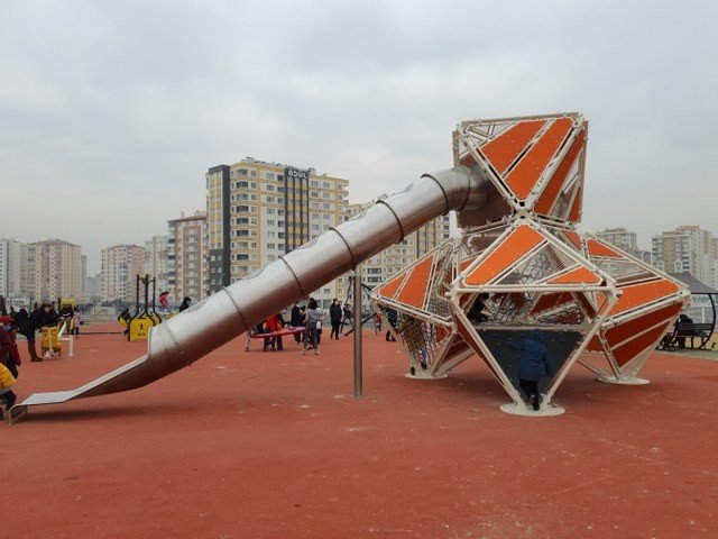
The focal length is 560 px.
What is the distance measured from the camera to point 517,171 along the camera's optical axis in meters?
13.8

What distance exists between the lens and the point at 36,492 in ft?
22.7

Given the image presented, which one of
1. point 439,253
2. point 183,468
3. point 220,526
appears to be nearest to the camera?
point 220,526

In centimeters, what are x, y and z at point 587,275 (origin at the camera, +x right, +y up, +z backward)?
(449, -12, -1106)

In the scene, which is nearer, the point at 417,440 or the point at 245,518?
the point at 245,518

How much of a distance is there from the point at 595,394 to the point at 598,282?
4.14 metres

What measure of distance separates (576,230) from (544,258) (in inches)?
71.7

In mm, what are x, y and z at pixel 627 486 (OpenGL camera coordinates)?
(3370, -2723, -7062)

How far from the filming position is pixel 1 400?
437 inches

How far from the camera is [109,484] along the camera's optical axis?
23.5 feet

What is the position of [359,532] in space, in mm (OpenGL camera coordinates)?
(6, -2678, -5730)

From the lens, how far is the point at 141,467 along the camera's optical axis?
7.88 meters

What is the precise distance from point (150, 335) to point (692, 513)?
10040 mm

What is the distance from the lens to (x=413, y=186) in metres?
14.2

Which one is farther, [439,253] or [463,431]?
[439,253]

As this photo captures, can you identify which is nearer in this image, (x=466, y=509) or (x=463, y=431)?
(x=466, y=509)

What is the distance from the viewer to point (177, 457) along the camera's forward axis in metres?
8.40

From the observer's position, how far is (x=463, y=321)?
1135 centimetres

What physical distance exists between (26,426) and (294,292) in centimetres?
575

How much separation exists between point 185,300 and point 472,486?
70.0 feet

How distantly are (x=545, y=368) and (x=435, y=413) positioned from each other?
2.34 meters

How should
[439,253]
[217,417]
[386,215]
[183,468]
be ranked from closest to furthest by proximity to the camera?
[183,468] → [217,417] → [386,215] → [439,253]

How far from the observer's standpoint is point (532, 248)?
1209cm
